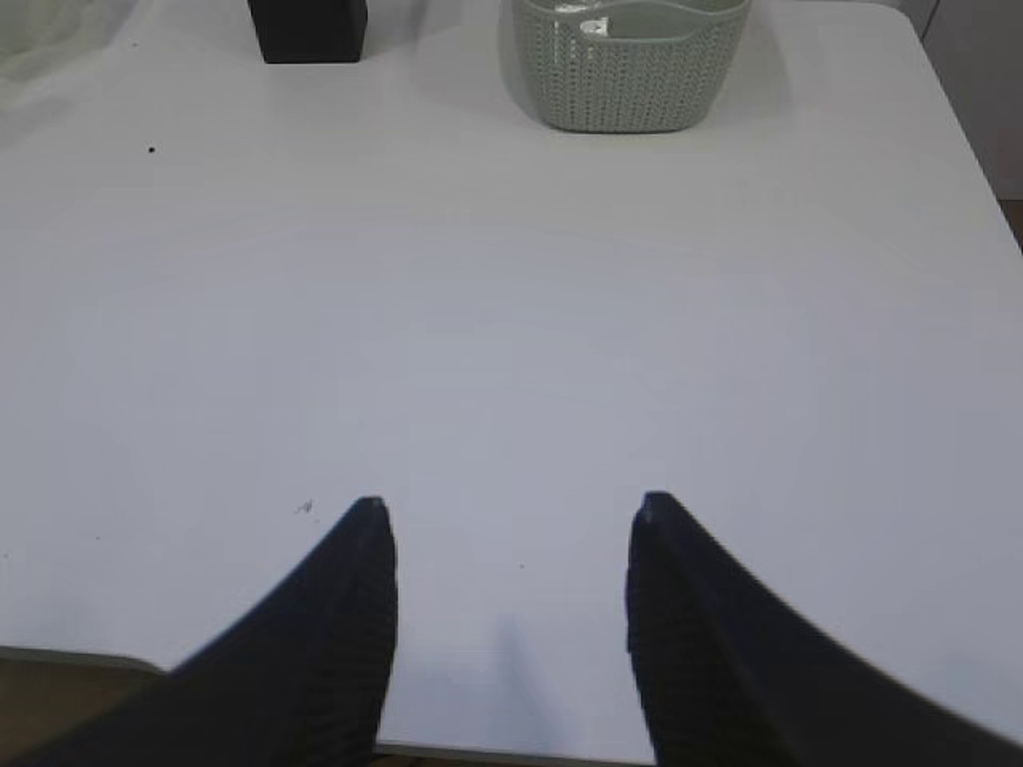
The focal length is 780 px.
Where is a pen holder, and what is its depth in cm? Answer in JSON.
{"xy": [306, 29], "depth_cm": 58.6}
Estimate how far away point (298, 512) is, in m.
0.369
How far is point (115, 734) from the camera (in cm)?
6.3
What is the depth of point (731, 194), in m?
0.506
